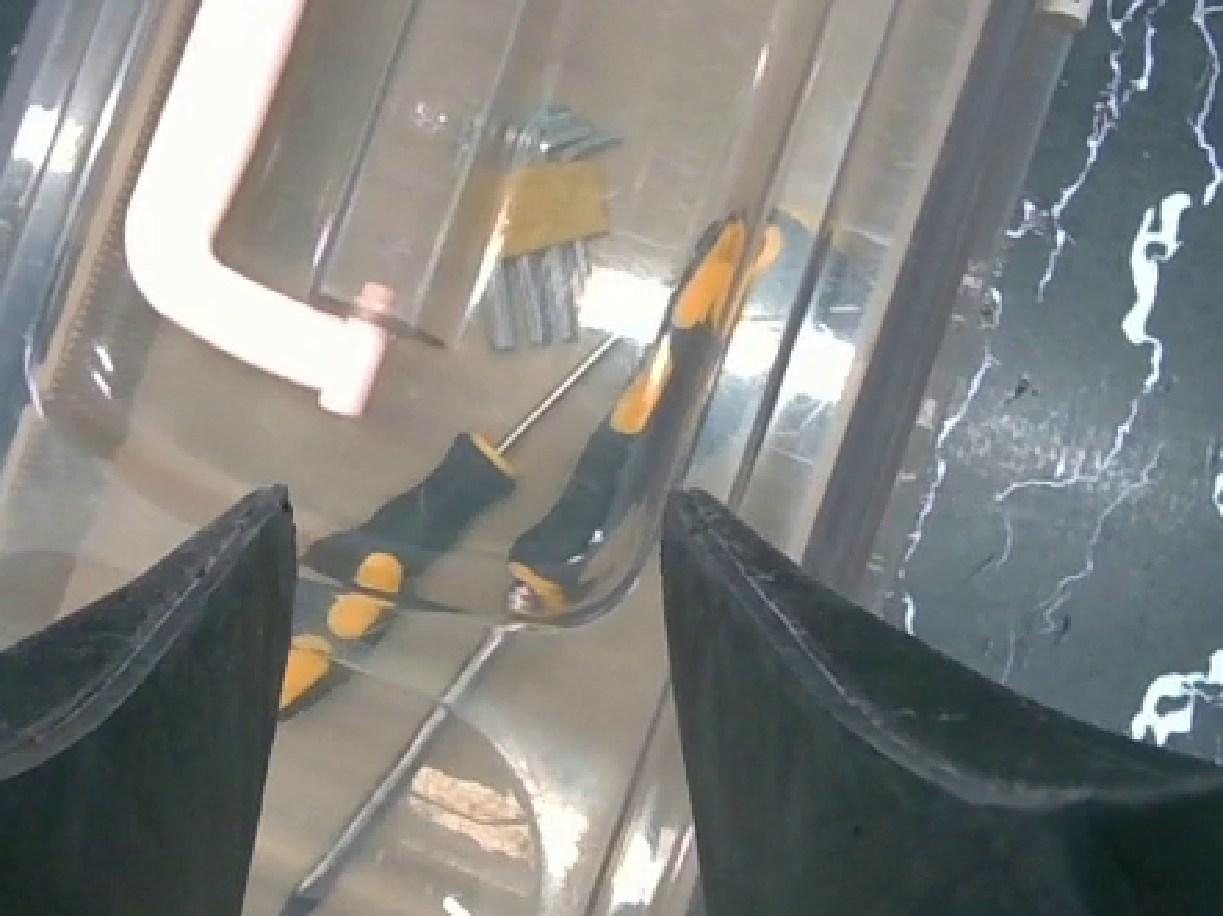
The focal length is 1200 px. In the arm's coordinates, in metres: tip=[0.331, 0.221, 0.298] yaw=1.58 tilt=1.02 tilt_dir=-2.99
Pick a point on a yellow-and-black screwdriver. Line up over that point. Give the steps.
Yellow-and-black screwdriver: pixel (385, 552)
Going straight down, the gripper lands at: (566, 512)
Error right in the image ≈ -0.034 m
Error up in the image ≈ -0.007 m
Image right, in the arm's axes = (cos(yaw), sin(yaw)) = (cos(1.58), sin(1.58)) = (-0.009, 1.000)
Image up, in the arm's axes = (-sin(yaw), cos(yaw)) = (-1.000, -0.009)
Move = error right × image right + error up × image up = -0.034 × (-0.009, 1.000) + (-0.007) × (-1.000, -0.009) = (0.007, -0.034) m
Goal = tip + move = (0.331, 0.221) + (0.007, -0.034) = (0.338, 0.187) m
Distance to move = √(0.007² + (-0.034)²) = 0.035 m
Lined up before moving (within 0.02 m)? 0.035 ≥ 0.02, so no
